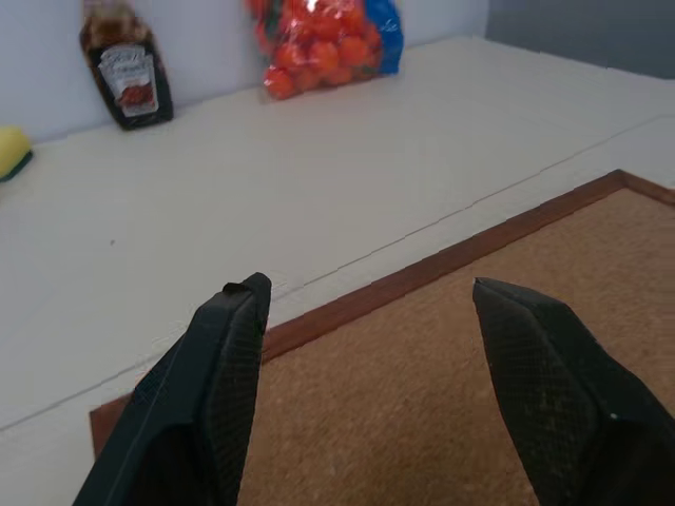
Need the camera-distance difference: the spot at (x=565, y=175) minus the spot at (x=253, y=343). 270 millimeters
